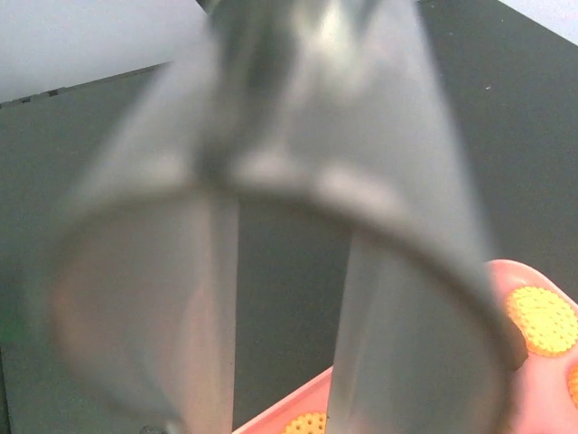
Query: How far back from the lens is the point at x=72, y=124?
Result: The point at x=72, y=124 sits about 369 millimetres away.
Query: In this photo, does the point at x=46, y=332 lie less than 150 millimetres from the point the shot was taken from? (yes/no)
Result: no
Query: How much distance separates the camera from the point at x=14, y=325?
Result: The camera is 248 millimetres from the point at x=14, y=325.
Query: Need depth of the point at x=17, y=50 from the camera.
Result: 411 millimetres from the camera.
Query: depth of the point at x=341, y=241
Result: It's about 312 millimetres away.
